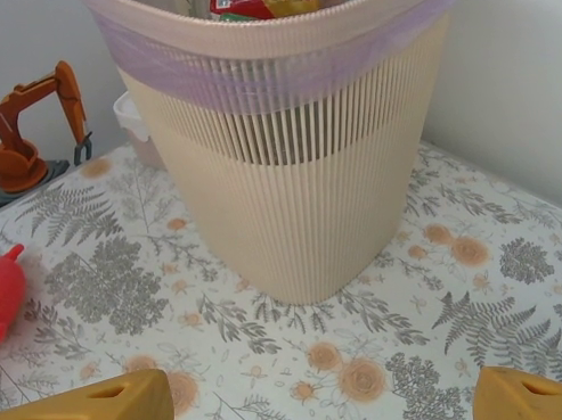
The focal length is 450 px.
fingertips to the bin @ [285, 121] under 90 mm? Nope.
